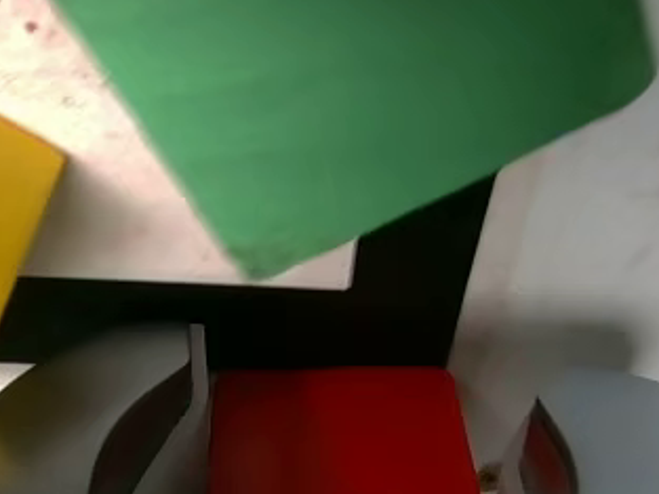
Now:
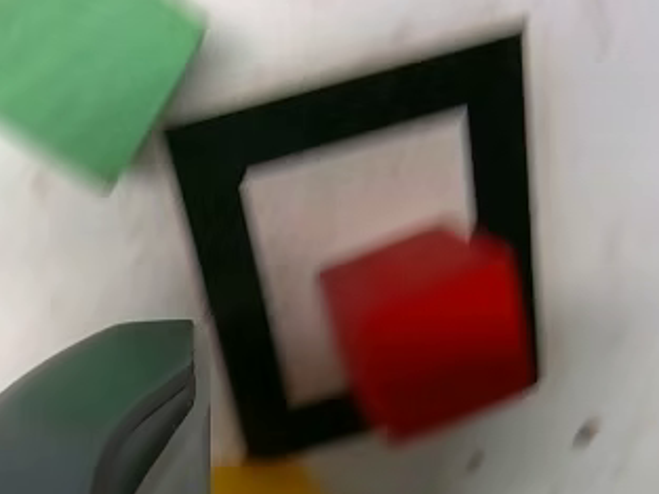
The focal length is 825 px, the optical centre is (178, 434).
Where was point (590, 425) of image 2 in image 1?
hidden
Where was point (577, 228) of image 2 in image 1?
out of view
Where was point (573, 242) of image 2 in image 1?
out of view
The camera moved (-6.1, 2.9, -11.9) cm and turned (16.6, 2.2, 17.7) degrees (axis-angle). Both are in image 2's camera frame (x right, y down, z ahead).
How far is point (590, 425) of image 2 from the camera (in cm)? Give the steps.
In image 1: hidden, so can't triangulate
Depth ≈ 25.5 cm
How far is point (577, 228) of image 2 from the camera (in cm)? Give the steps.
In image 1: out of view, so can't triangulate
Depth ≈ 22.7 cm
